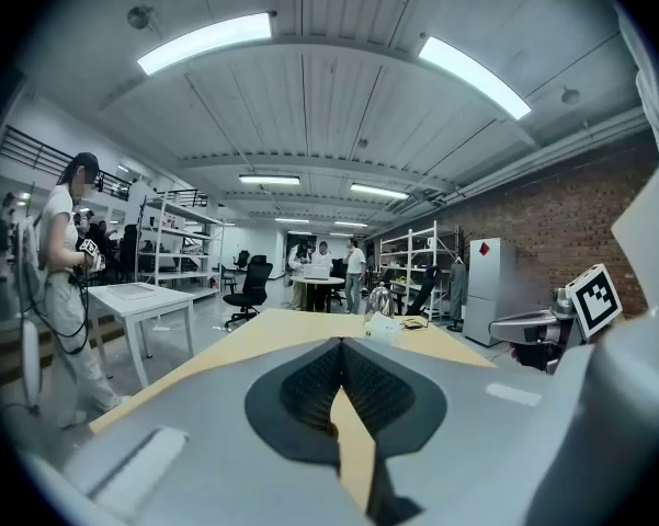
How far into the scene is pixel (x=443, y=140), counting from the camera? Around 1.71 m
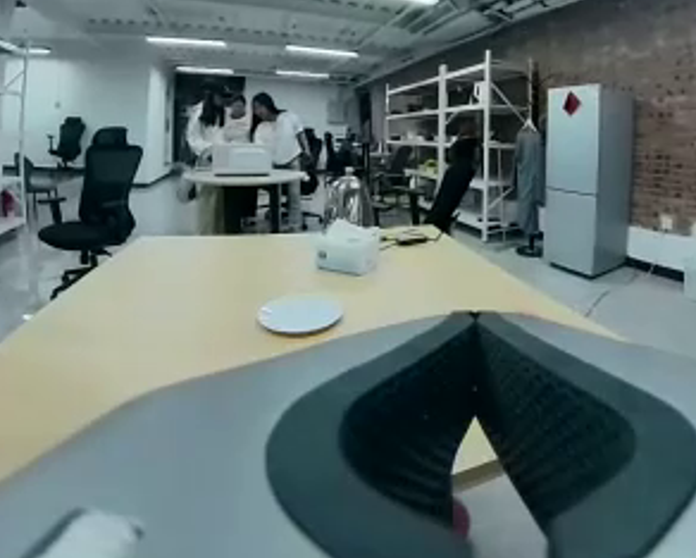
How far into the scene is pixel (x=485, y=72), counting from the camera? Around 3.05 m
